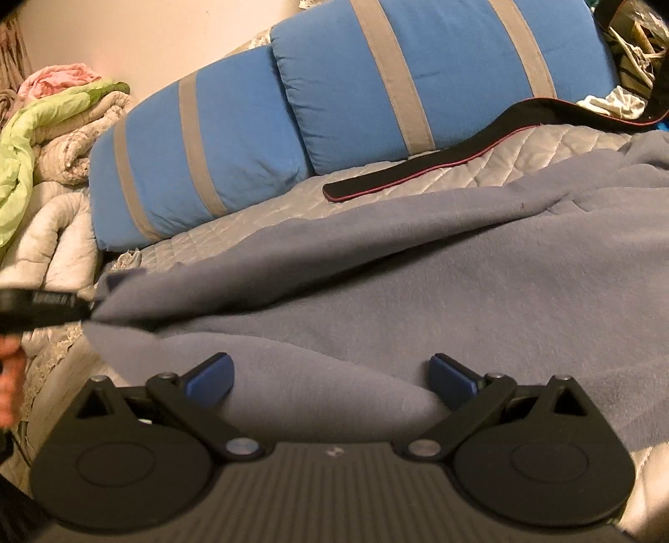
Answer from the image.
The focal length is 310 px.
Q1. Let me know whether the black strap seen at (x=418, y=171) is farther from the camera than 6 inches.
A) No
B) Yes
A1. B

Q2. What distance separates the spot at pixel (x=211, y=76) from the camera?
A) 13 inches
B) 19 inches
A2. B

Q3. Please compute the straight-line distance between the spot at pixel (x=431, y=44) and the black strap seen at (x=418, y=171).
A) 73 inches
B) 8 inches
C) 17 inches
D) 36 inches
A3. B

Q4. 6.2 inches — is the spot at pixel (x=471, y=157) closer than that to the camera?
A) No
B) Yes
A4. A

Q5. Is the camera closer to the spot at pixel (x=460, y=91) than to the spot at pixel (x=222, y=116)?
A) No
B) Yes
A5. B

